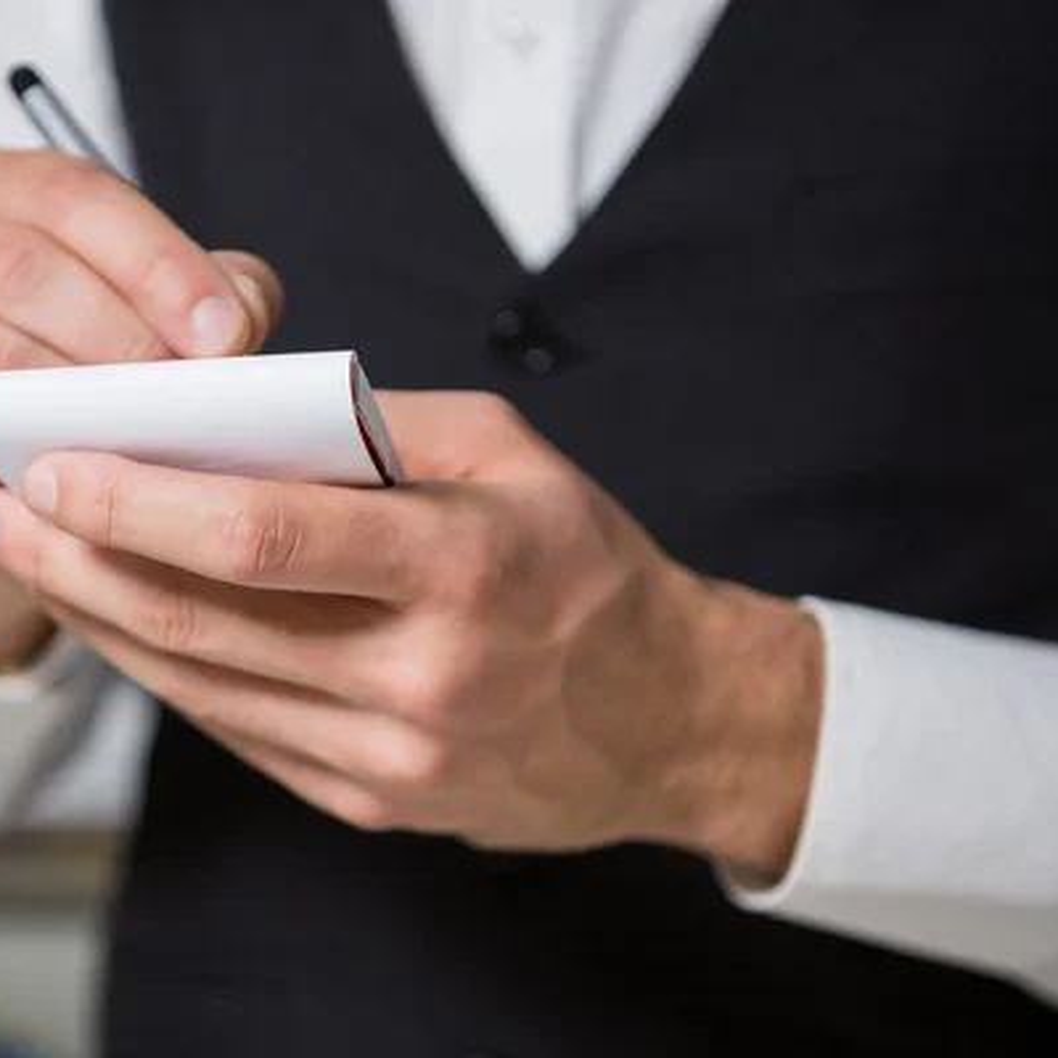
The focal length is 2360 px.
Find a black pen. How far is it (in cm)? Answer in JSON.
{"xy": [54, 117], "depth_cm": 60.5}
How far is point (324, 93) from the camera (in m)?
0.623
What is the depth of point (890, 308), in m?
0.614
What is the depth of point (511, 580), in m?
0.486
